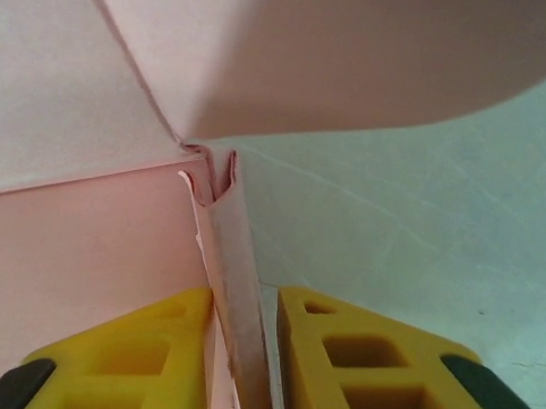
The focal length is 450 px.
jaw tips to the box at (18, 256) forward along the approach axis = 1.8cm
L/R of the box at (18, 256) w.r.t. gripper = left
